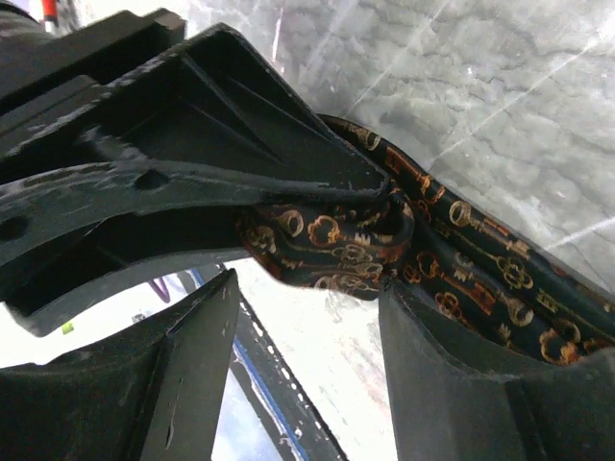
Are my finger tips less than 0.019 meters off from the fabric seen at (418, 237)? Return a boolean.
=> false
